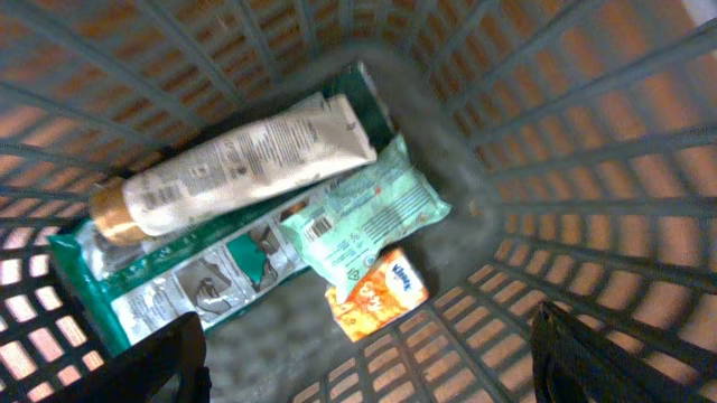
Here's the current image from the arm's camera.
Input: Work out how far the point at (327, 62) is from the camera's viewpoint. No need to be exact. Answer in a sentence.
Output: The camera sees the point at (327, 62) at a depth of 0.32 metres.
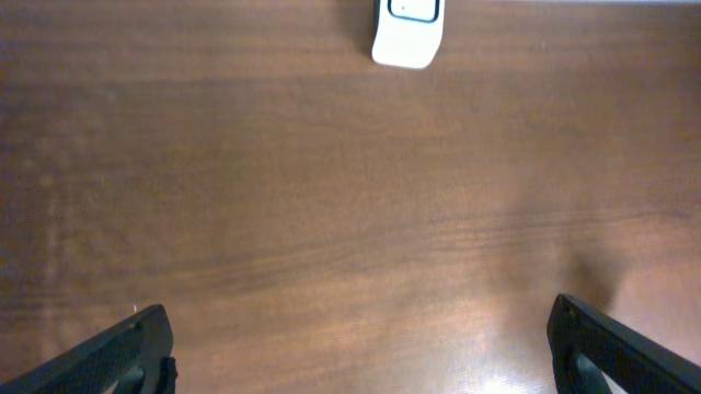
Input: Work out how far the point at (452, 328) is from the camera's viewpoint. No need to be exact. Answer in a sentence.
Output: The camera sees the point at (452, 328) at a depth of 0.43 metres.
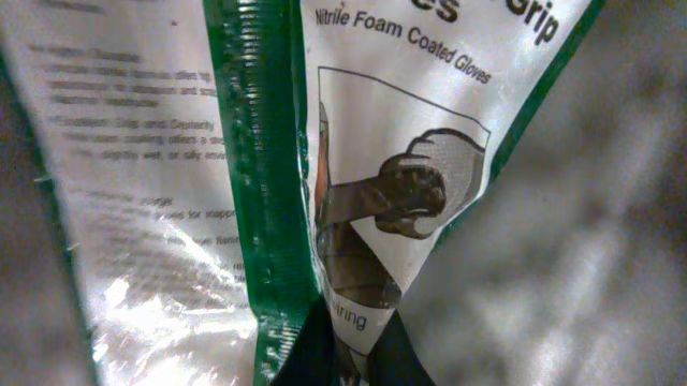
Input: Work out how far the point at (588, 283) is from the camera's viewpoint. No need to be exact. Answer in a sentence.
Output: The camera sees the point at (588, 283) at a depth of 0.10 metres.
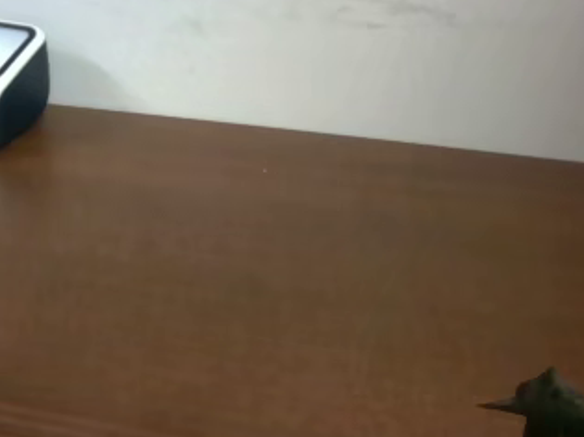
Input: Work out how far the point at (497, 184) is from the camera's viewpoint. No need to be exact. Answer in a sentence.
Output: The camera sees the point at (497, 184) at a depth of 0.58 metres.
